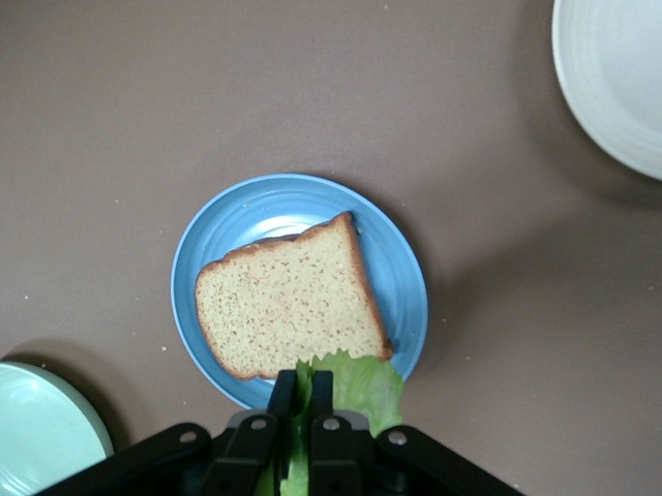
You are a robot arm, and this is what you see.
Input: Of the surface at (338, 18) and the lettuce at (347, 398), which has the smaller depth?
Output: Closer: the lettuce at (347, 398)
Input: How far off is the lettuce at (347, 398) from the surface at (115, 97)? Roughly is fine.
Output: The distance is about 12 in.
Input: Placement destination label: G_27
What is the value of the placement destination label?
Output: G_27
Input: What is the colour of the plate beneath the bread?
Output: Blue
Input: Does the surface at (300, 231) fall at a range of less than 7 in from the camera? Write 1 for yes and 0 for no.
Output: 0
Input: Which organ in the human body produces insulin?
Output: The pancreas
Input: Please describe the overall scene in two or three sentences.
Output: A plate with bread on it sits near the centre of a plain, brownish-grey surface scattered with a few small specks. Parts of two other round dishes are visible, one at the upper right and one at the lower left. A black gripper reaches in from the bottom edge, holding a leafy piece of lettuce.
Input: From this vantage point, how far off is the surface at (236, 234)? Roughly is fine.
Output: 12 in, roughly.
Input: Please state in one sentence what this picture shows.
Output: A black gripper holds a piece of lettuce near a slice of bread resting on a plate.
